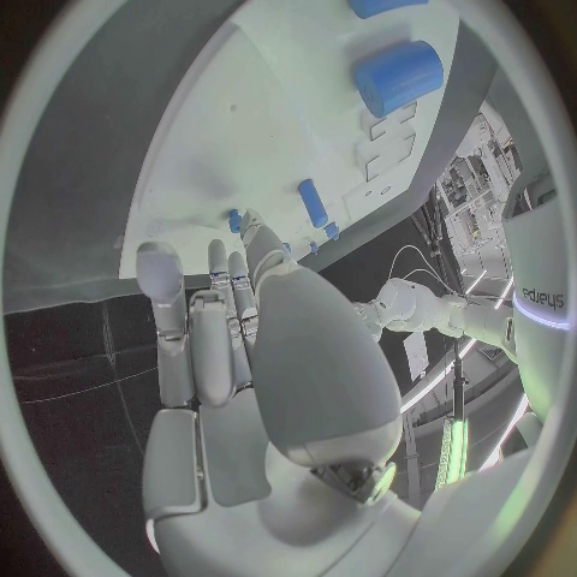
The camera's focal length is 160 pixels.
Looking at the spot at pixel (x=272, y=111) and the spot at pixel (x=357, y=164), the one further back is the spot at pixel (x=357, y=164).
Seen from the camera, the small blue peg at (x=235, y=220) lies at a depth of 13.9 cm.
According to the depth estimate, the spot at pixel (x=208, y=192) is 11.5 cm from the camera.
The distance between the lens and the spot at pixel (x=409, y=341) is 96.9 cm.
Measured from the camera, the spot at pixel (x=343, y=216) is 28.2 cm away.
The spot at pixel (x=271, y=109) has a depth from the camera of 7.8 cm.
